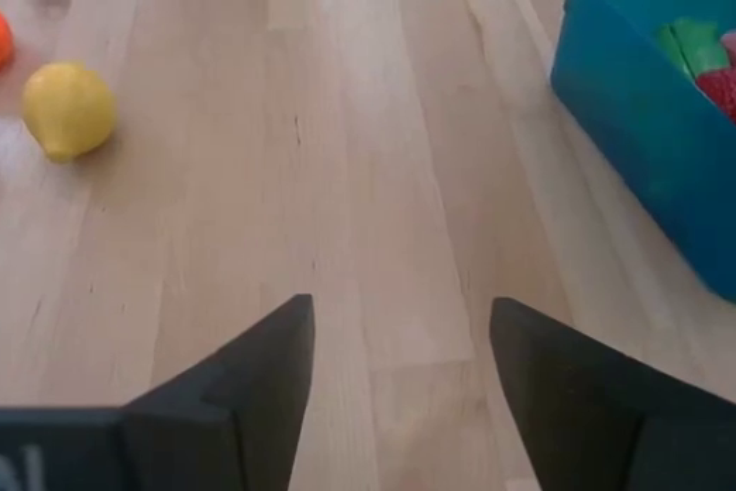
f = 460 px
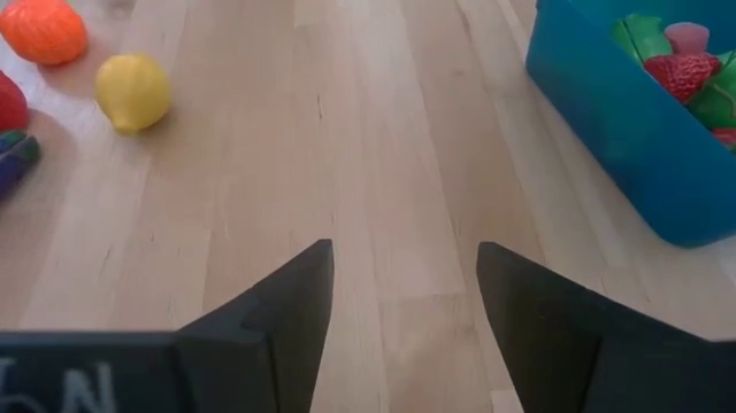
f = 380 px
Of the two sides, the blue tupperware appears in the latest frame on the right.
